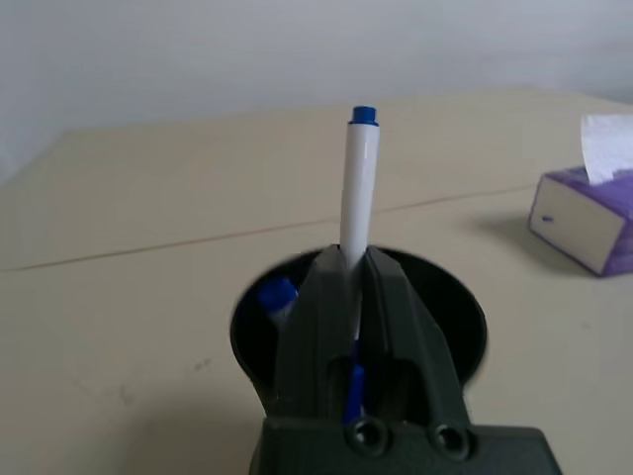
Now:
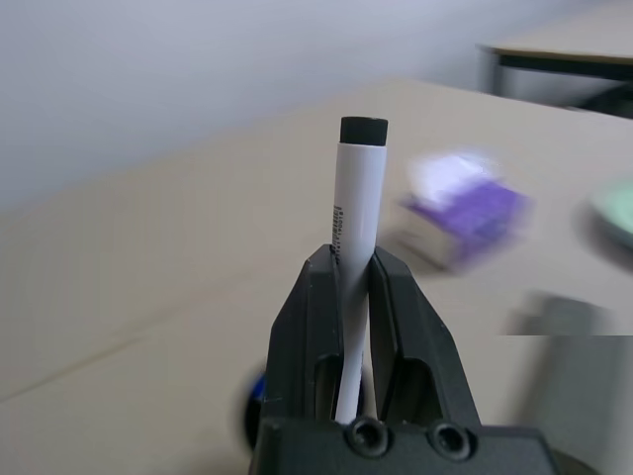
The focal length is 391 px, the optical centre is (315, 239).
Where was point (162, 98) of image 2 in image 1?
[267, 48]
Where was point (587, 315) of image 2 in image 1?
out of view
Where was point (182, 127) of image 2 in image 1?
[279, 83]
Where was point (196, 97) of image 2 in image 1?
[301, 55]
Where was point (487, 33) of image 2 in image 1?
out of view
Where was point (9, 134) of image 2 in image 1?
[115, 51]
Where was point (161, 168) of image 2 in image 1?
[248, 115]
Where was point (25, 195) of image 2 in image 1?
[114, 115]
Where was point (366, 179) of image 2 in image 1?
moved
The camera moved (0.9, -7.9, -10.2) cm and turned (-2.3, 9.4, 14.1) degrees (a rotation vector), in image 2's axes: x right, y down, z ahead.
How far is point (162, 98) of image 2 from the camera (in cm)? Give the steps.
Match in image 1: (267, 48)
Lens distortion: small
Corrected for the turn = (267, 48) rotated by (2.3, -9.4, -14.1) degrees = (148, 46)
Parallax in y = 46 - 98 = -52 px
Pixels from centre = 46 - 239 = -193 px
Depth = (focal length · move down - pixels from centre · move ahead) / parallax = (391 · (-7.9) - (-193) · (-10.2)) / (-52) = (-3088.9 - 1968.6) / (-52) = -5057.5 / (-52) = 97.3 cm
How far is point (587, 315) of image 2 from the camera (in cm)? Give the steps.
Match in image 1: out of view, so can't triangulate
Depth by eye ≈ 38.5 cm
